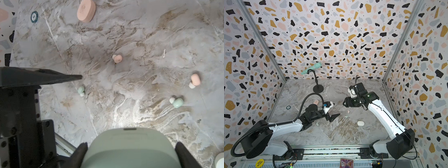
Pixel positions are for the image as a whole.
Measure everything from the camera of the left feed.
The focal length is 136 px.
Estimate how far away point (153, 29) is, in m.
0.311
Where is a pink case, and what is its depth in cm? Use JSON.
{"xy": [86, 9], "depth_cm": 36.2}
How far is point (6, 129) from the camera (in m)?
0.143
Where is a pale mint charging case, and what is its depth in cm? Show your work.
Position in the image: (129, 164)
Edges: (82, 161), (179, 161)
Apparent size = 179 − 82 = 97 px
True size ≈ 5.3 cm
Distance from the camera = focal length × true size / apparent size = 136 × 5.3 / 97 = 7.4 cm
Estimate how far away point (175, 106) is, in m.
0.277
